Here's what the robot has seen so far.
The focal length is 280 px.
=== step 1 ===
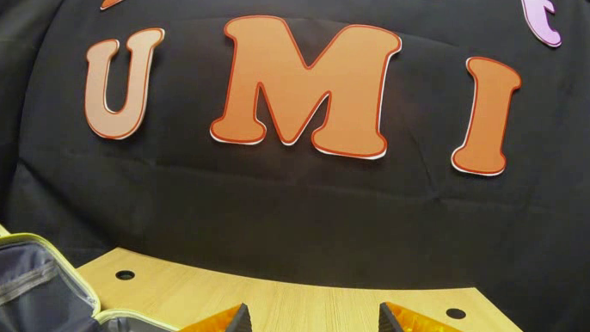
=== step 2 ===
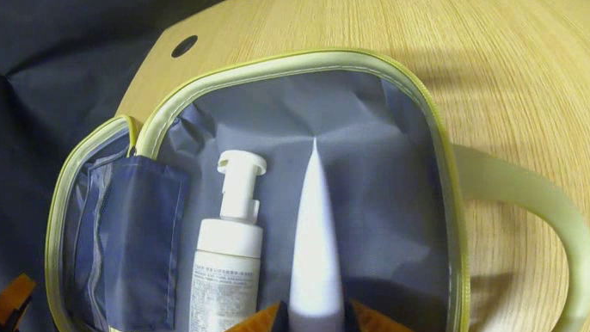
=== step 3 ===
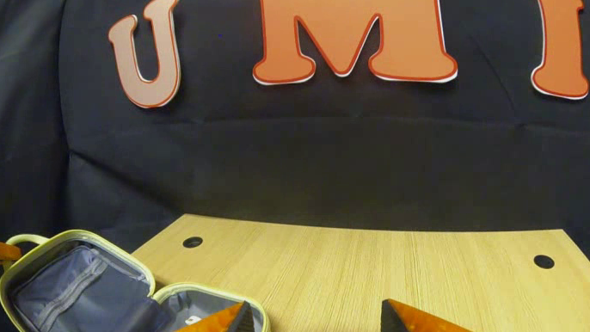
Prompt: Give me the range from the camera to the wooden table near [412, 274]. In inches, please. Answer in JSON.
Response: {"estimate_in": 17.8}

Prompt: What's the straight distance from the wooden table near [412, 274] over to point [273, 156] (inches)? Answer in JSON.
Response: {"estimate_in": 15.5}

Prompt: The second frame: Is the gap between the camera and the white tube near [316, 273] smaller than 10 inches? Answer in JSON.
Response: {"estimate": true}

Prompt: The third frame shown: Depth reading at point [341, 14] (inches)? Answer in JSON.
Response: {"estimate_in": 16.2}

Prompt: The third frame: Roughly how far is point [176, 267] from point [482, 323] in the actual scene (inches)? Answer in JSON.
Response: {"estimate_in": 24.6}

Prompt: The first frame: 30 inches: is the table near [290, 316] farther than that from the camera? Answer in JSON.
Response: {"estimate": false}

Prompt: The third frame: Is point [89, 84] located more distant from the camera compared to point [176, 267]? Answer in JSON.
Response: {"estimate": true}

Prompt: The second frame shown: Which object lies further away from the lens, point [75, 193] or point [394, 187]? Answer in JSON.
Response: {"estimate": "point [75, 193]"}

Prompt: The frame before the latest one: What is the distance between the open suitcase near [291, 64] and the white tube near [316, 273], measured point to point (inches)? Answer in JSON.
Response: {"estimate_in": 5.3}

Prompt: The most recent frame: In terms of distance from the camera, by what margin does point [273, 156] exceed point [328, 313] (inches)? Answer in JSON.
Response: {"estimate_in": 7.8}

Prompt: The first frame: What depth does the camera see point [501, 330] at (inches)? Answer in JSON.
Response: {"estimate_in": 15.0}

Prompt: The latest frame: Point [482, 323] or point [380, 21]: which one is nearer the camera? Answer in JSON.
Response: {"estimate": "point [482, 323]"}

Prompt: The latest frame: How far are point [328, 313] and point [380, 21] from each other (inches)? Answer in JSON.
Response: {"estimate_in": 22.3}

